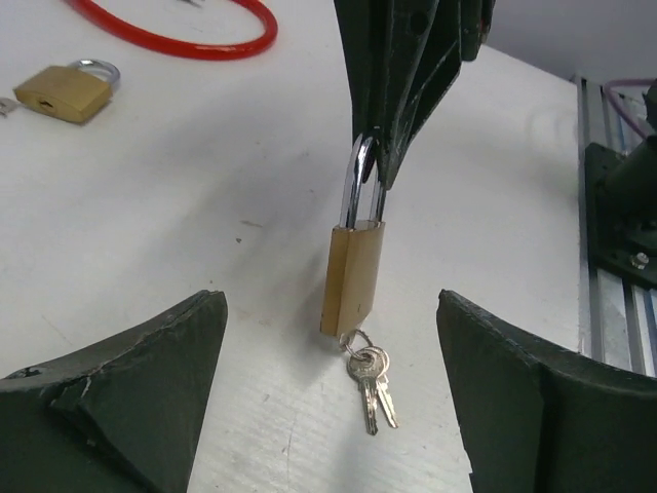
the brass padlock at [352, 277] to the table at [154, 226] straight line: 13 centimetres
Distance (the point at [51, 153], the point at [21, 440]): 27 centimetres
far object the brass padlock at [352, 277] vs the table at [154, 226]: The table
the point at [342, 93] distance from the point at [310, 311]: 25 centimetres
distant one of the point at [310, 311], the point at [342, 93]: The point at [342, 93]
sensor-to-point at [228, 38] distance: 41 centimetres
